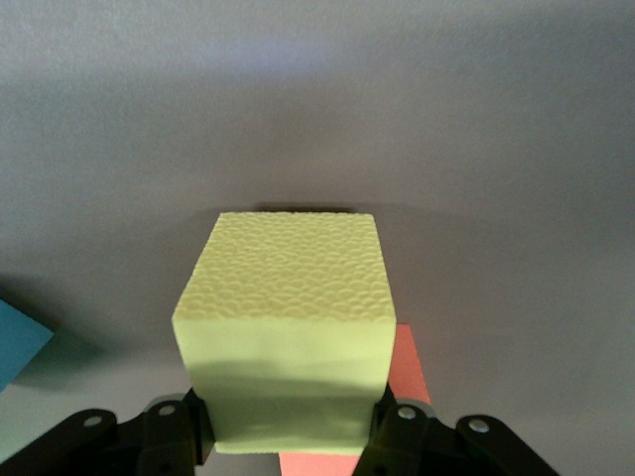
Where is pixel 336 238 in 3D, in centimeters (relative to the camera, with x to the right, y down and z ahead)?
(0.6, -0.1, 13.1)

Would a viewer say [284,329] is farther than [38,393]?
No

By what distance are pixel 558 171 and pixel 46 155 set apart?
0.667ft

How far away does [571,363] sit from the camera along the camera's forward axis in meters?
0.20

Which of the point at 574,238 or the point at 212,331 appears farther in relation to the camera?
the point at 574,238

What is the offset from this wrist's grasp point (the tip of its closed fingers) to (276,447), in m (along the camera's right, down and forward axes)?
(-0.005, 0.007, -0.035)

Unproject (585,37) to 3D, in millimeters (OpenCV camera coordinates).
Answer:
(89, -69, 128)

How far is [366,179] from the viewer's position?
0.15 metres

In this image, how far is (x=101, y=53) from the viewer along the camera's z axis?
13.3cm

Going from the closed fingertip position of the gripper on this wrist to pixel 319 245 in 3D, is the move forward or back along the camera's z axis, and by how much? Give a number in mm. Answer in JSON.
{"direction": "back", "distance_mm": 36}

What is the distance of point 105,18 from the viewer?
0.13 metres

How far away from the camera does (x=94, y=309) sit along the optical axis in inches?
7.47

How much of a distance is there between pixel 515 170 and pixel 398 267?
0.205 ft

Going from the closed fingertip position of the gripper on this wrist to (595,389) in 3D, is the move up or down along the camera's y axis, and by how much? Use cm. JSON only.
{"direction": "down", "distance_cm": 2.0}

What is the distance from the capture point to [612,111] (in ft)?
0.46

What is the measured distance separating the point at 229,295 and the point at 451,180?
99mm

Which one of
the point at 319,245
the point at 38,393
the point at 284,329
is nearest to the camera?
the point at 284,329

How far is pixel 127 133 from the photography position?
147 millimetres

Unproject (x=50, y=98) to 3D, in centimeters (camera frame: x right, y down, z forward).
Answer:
(-10.0, -5.3, 14.1)

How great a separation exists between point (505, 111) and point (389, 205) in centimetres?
5.5

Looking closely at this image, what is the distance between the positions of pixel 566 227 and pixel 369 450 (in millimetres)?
132

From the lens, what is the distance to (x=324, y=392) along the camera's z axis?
0.373 ft

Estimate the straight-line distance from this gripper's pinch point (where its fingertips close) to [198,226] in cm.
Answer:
8.1

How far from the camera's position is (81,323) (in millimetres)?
194

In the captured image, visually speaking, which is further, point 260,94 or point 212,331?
point 260,94

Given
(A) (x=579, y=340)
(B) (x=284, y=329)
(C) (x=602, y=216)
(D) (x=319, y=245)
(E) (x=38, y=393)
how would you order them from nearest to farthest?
(B) (x=284, y=329), (D) (x=319, y=245), (C) (x=602, y=216), (A) (x=579, y=340), (E) (x=38, y=393)

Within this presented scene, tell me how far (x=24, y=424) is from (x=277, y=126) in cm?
24.5
